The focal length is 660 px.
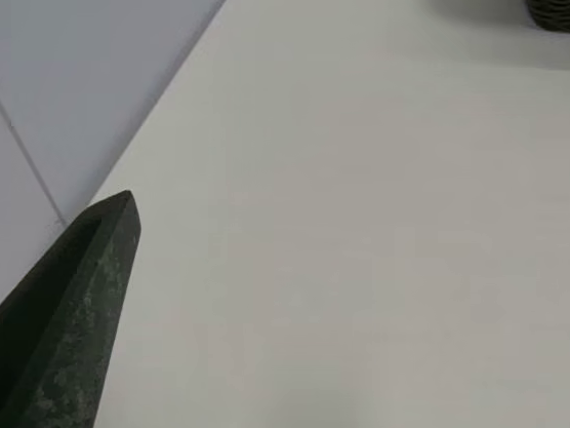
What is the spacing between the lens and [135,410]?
0.30 meters

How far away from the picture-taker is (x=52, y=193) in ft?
1.30

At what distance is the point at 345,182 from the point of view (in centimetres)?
39.2

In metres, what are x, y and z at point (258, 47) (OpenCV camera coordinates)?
(-0.018, -0.127, 0.514)

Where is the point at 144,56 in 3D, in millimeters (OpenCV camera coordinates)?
(-97, -109, 474)

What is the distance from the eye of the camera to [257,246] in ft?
1.20

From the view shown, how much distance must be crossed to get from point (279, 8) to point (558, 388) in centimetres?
39.1

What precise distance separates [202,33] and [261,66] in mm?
85

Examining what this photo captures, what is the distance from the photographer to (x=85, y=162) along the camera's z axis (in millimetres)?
426

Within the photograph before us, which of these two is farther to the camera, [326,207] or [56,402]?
[326,207]

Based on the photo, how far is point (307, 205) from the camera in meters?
0.38

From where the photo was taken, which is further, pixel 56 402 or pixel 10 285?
pixel 10 285

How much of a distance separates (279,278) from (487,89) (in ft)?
0.66

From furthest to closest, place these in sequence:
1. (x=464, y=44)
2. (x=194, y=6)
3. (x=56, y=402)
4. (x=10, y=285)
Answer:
(x=194, y=6) → (x=464, y=44) → (x=10, y=285) → (x=56, y=402)

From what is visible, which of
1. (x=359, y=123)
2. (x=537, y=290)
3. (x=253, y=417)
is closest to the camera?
(x=253, y=417)

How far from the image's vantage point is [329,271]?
34.4 cm

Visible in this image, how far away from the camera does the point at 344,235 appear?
0.36m

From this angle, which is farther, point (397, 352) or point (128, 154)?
point (128, 154)

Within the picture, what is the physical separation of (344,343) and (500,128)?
181mm

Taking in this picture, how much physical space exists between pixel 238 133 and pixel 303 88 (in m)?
0.06

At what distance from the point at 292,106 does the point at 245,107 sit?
3.3 cm

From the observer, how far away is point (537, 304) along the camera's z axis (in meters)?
0.31

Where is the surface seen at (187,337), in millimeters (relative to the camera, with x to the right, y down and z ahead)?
(-47, 61, 329)
